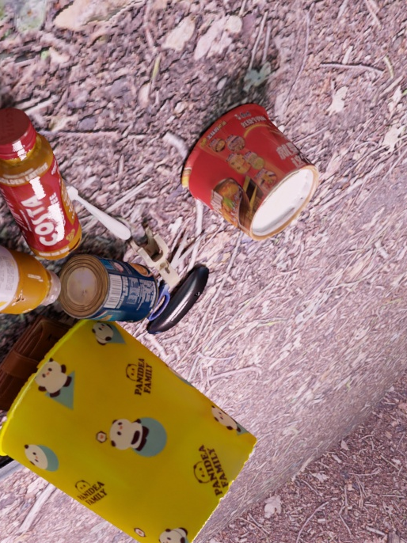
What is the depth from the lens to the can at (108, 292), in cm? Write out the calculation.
Opposite edges: (61, 285), (159, 292)
Real size across the line of sight ≈ 11.7 cm
Size in pixels = √((159 - 61)² + (292 - 285)²) = 98 px
Focal length ≈ 730 px
Depth = focal length × real size / size in pixels = 730 × 11.7 / 98 = 87.2 cm
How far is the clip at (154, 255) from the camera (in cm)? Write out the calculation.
Opposite edges: (136, 233), (177, 284)
Real size across the line of sight ≈ 8.3 cm
Size in pixels = √((177 - 136)² + (284 - 233)²) = 65 px
Depth = focal length × real size / size in pixels = 730 × 8.3 / 65 = 93.2 cm
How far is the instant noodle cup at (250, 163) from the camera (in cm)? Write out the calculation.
Opposite edges: (206, 129), (295, 218)
Real size across the line of sight ≈ 14.9 cm
Size in pixels = √((295 - 206)² + (218 - 129)²) = 126 px
Depth = focal length × real size / size in pixels = 730 × 14.9 / 126 = 86.3 cm
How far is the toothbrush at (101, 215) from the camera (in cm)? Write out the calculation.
Opposite edges: (66, 187), (130, 237)
Real size across the line of sight ≈ 8.9 cm
Size in pixels = √((130 - 66)² + (237 - 187)²) = 81 px
Depth = focal length × real size / size in pixels = 730 × 8.9 / 81 = 80.2 cm
